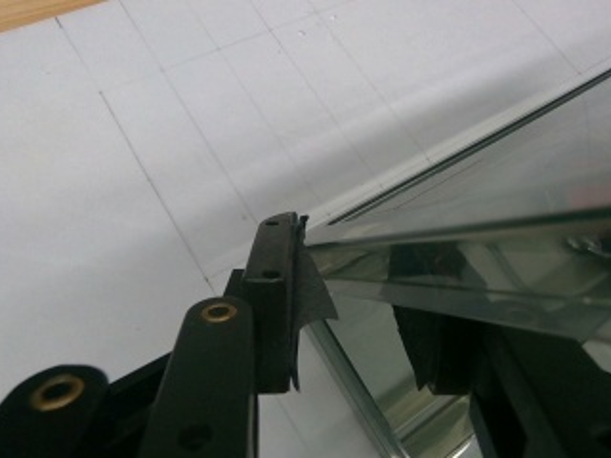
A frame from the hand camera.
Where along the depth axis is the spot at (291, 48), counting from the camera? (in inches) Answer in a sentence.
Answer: The range from the camera to the spot at (291, 48) is 8.5in.
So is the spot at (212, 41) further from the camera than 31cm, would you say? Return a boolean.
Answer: False
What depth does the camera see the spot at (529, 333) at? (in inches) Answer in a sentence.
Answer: The distance from the camera to the spot at (529, 333) is 2.6in.
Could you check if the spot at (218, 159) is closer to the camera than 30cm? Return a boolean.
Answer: True
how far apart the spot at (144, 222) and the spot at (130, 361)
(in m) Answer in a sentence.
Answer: The segment joining the spot at (144, 222) and the spot at (130, 361) has a length of 0.056m.
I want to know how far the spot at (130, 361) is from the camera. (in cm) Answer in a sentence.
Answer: The spot at (130, 361) appears at a camera distance of 15.4cm.
